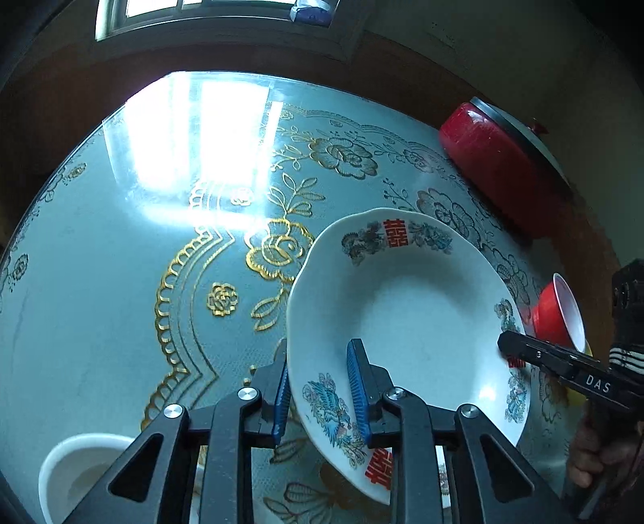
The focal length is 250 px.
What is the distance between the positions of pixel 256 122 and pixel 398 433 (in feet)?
1.07

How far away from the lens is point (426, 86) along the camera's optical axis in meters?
0.80

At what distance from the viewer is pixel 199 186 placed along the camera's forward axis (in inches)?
7.00

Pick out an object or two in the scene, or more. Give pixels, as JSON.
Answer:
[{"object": "table", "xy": [100, 302]}]

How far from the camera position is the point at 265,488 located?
9.2 cm

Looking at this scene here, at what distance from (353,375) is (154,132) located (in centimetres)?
31.2

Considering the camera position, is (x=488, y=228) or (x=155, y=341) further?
(x=488, y=228)

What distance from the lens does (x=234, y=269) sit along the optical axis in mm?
152

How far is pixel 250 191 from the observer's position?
19.0 centimetres

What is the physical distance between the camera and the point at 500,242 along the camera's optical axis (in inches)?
11.63

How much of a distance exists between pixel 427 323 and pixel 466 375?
0.171 feet

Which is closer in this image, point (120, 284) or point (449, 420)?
point (449, 420)

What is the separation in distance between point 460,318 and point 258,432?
0.17 m

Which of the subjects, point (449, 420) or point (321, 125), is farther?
point (321, 125)

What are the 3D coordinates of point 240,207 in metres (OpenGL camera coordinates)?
(-0.061, 0.055, -0.178)

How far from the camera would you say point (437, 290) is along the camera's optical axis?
174mm

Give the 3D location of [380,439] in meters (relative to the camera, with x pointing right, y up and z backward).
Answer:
(0.019, -0.050, -0.064)

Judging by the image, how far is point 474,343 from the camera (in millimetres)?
163
